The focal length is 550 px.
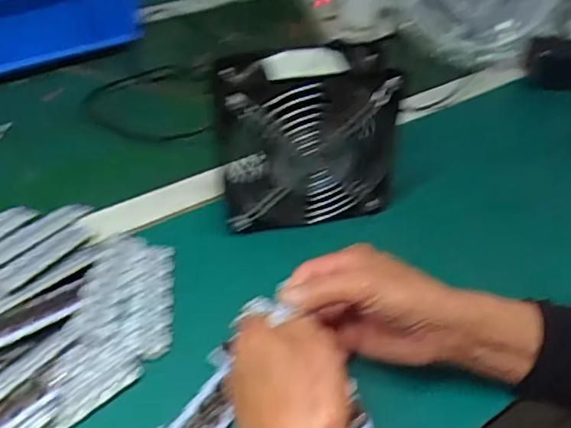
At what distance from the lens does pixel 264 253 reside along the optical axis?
503mm

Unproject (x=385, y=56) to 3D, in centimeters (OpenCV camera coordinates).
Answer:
(8.2, -13.0, 44.8)

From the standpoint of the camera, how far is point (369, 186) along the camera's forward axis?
48.7cm

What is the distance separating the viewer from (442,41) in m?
0.71

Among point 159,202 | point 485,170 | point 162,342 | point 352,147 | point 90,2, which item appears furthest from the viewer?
point 90,2

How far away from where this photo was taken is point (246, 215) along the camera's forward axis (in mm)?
474

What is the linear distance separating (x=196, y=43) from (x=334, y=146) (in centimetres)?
38.3

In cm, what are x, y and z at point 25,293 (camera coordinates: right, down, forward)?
(-18.9, 5.8, 39.7)

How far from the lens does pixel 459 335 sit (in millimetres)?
341

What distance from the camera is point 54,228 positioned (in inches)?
18.75

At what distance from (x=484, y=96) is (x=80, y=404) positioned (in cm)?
57.6

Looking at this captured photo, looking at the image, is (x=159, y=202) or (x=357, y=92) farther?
(x=159, y=202)

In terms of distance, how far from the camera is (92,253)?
454 mm

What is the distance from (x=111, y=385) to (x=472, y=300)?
9.61 inches

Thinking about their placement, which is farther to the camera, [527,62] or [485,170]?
[527,62]

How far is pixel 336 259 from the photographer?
36.8 cm

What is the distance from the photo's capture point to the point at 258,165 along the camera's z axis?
20.35 inches

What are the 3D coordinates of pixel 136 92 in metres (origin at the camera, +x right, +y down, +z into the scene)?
(-0.188, -0.154, 0.690)

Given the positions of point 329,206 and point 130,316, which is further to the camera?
point 329,206

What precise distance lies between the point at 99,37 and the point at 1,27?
126mm

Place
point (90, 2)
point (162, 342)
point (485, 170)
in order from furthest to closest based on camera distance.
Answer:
point (90, 2)
point (485, 170)
point (162, 342)

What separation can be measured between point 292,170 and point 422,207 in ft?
0.49

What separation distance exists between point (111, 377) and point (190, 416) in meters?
0.06
